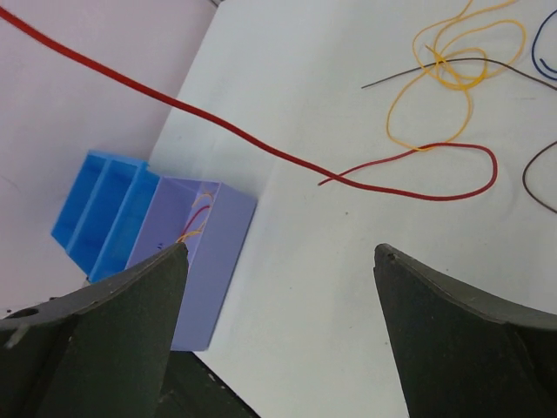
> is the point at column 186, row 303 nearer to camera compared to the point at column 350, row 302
no
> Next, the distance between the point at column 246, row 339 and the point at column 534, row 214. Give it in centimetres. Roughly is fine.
33
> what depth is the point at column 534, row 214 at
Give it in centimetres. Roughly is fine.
27
